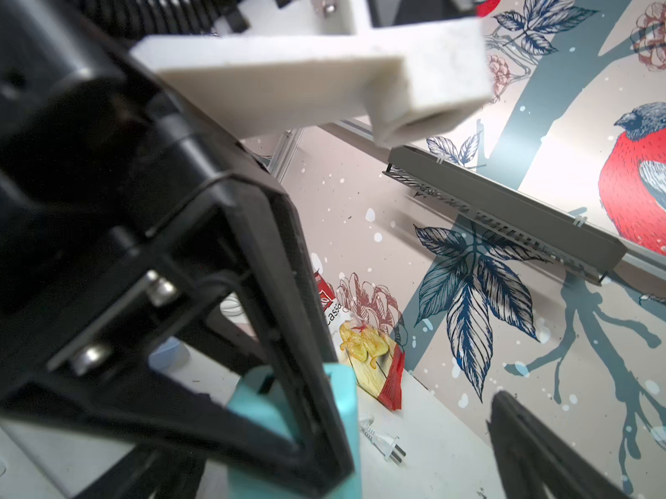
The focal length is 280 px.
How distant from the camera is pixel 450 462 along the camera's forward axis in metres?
0.434

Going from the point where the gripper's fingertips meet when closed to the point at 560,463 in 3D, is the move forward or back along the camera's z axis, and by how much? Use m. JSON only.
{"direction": "back", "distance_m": 0.034}

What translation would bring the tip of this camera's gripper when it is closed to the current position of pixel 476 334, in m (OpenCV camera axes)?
(0.304, 0.123, 0.489)

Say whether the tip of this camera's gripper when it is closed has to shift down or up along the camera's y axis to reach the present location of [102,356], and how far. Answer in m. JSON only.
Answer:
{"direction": "up", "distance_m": 0.027}

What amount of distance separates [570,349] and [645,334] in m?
0.111

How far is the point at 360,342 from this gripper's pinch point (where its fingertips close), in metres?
0.448

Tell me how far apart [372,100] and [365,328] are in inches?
20.27

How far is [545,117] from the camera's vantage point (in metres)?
0.549

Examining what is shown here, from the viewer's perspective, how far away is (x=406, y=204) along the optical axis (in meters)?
0.694

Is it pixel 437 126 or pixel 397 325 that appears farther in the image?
pixel 397 325

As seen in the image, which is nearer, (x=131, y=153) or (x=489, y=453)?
(x=131, y=153)

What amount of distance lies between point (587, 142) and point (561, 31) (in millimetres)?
237

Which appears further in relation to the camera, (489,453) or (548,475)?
(489,453)

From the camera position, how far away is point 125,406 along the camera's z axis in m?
0.068

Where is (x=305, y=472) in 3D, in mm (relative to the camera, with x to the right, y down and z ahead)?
(-7, 55, 76)

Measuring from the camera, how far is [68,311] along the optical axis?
5.6 centimetres

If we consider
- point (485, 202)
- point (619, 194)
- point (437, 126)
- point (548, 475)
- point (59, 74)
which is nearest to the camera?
point (59, 74)

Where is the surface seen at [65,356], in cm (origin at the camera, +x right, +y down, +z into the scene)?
(-5.2, 2.0, 6.0)

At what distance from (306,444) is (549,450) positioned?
0.198 feet

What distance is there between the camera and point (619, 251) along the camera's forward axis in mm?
352

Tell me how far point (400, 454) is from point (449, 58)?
18.18 inches

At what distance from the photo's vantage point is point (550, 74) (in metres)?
0.550

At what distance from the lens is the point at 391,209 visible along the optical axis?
28.15 inches

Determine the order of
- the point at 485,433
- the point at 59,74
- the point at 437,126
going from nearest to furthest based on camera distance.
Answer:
the point at 59,74
the point at 437,126
the point at 485,433

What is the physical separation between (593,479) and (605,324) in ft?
1.982

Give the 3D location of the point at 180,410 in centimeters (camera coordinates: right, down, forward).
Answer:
(-3.8, 3.8, 7.4)

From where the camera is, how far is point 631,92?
477mm
